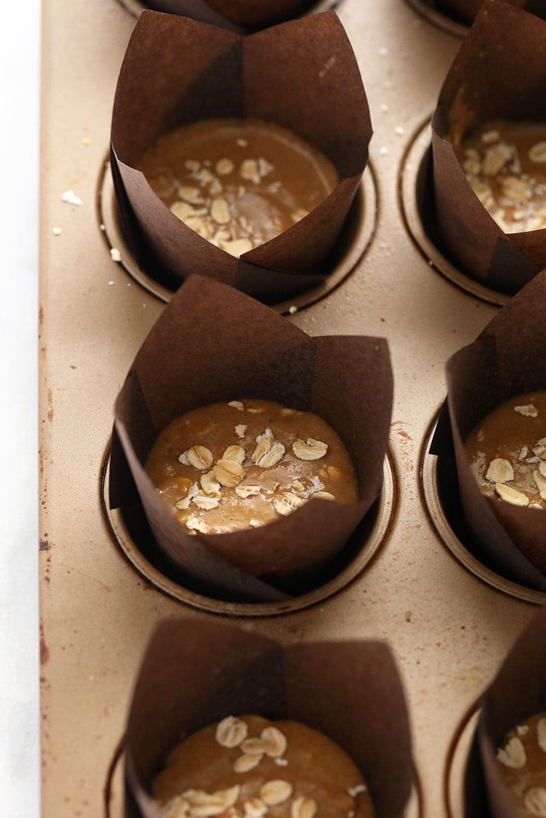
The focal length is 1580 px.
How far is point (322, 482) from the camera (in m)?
0.415
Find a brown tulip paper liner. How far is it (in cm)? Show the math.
Location: (242, 369)
Edge pixels: (218, 283), (277, 597)
Size in pixels = sqrt((277 - 218)^2 + (597 - 283)^2) = 319 px
Real size: about 8.3 cm
Depth = focal length * real size / size in pixels = 1580 * 8.3 / 319 = 41.1 cm
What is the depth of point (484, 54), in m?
0.465
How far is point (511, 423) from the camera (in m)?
0.432
